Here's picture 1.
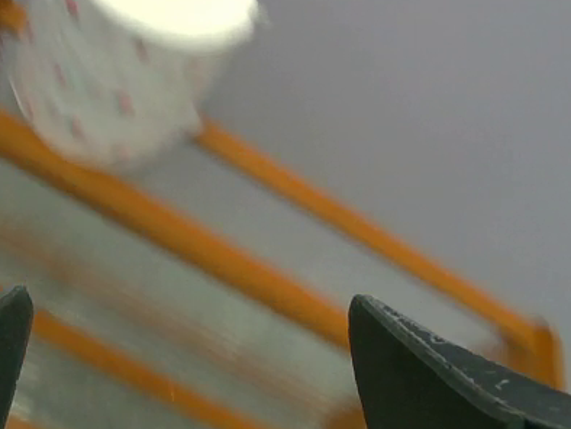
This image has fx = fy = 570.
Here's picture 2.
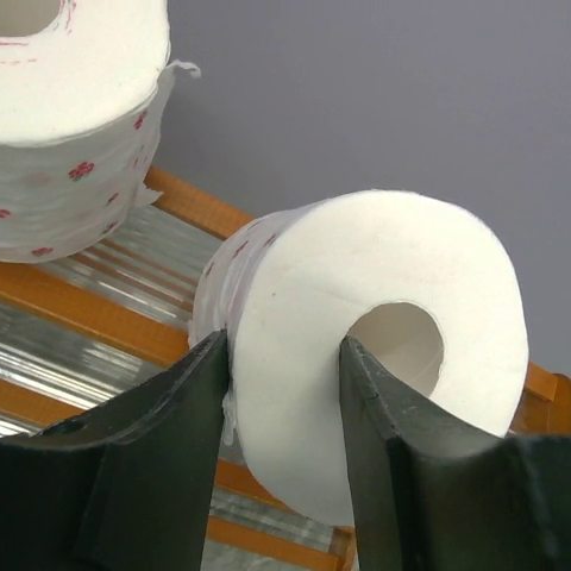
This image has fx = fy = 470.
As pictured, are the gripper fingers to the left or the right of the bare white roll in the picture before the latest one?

Right

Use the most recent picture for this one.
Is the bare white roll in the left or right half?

Right

